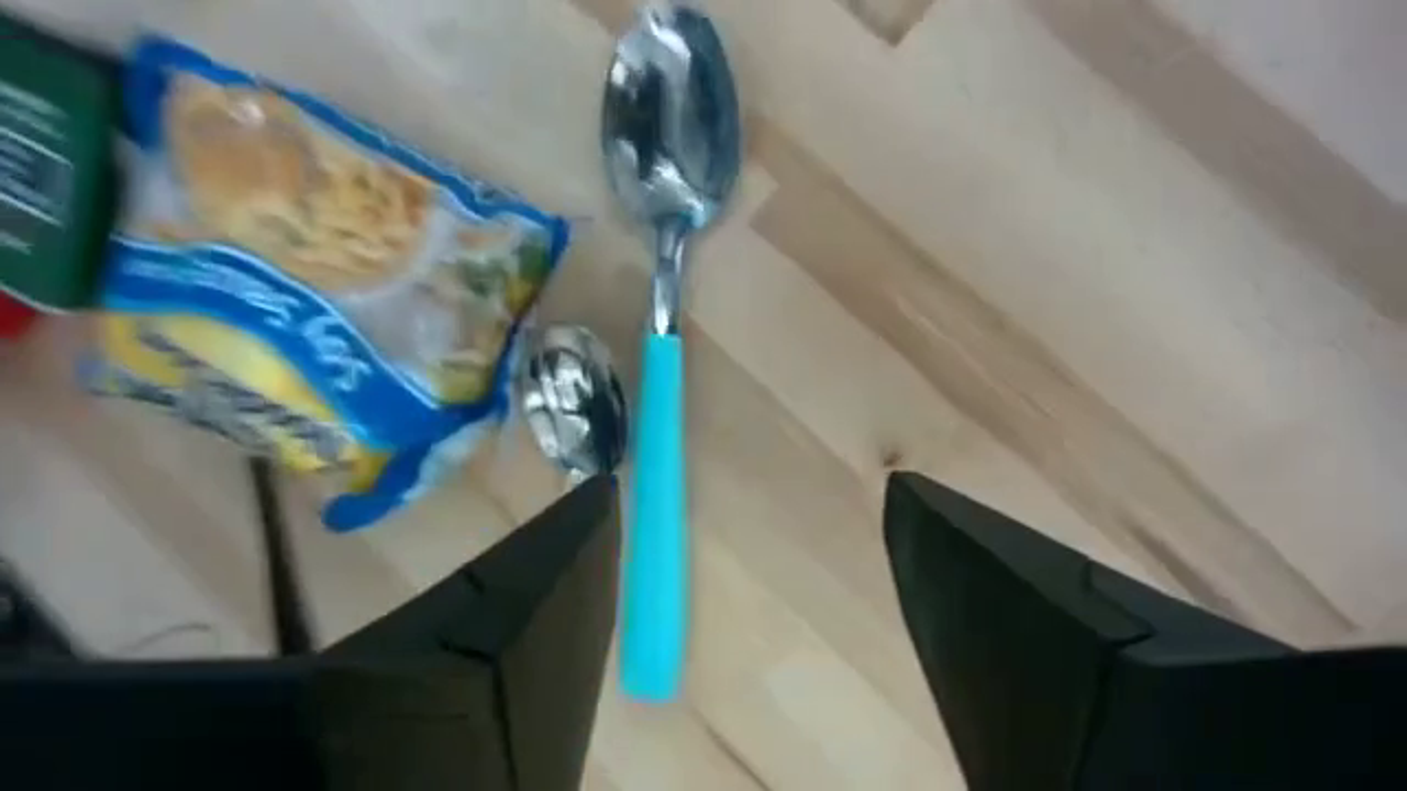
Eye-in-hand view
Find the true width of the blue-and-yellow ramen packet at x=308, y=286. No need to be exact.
0.12 m
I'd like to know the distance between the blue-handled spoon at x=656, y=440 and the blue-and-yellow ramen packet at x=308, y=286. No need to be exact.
0.10 m
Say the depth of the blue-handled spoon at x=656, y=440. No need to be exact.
0.20 m
